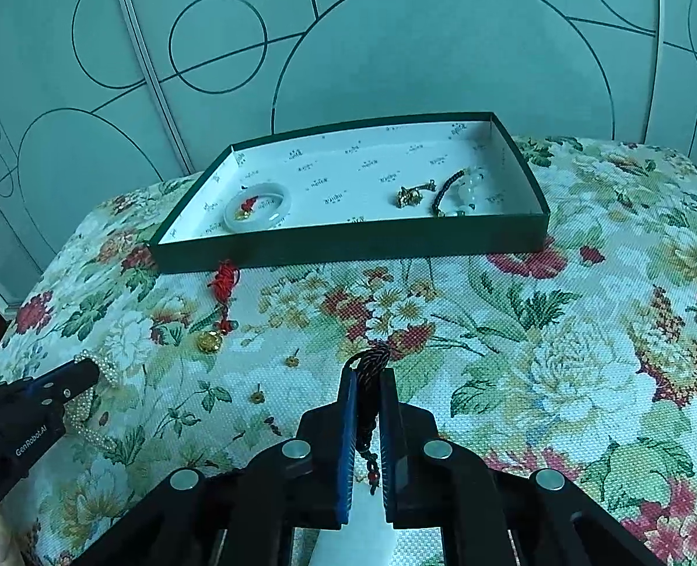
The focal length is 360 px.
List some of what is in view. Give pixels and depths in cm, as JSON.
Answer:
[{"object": "white jade pendant", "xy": [354, 554], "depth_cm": 13.0}]

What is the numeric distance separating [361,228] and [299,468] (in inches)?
7.53

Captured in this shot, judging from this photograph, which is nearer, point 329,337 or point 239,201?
point 329,337

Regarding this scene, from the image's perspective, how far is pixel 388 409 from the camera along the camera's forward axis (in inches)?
3.77

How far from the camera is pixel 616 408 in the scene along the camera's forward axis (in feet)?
0.48

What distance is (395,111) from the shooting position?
433mm

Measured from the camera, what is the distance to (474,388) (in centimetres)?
18.0

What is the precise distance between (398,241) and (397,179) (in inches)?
4.68

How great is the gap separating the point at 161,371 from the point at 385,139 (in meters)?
0.34

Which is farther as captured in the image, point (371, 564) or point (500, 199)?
point (500, 199)

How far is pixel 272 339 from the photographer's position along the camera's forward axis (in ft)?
0.77

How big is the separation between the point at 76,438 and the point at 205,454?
130mm

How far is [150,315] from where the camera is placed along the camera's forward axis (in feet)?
0.91

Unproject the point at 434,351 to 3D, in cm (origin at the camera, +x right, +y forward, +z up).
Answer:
(5.0, 20.2, -4.0)

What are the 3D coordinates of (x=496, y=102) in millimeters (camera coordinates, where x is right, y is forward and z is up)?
(189, 400, 237)

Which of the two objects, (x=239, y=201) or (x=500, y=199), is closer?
(x=500, y=199)

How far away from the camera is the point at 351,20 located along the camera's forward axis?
353 millimetres

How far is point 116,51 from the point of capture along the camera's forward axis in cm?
37.9
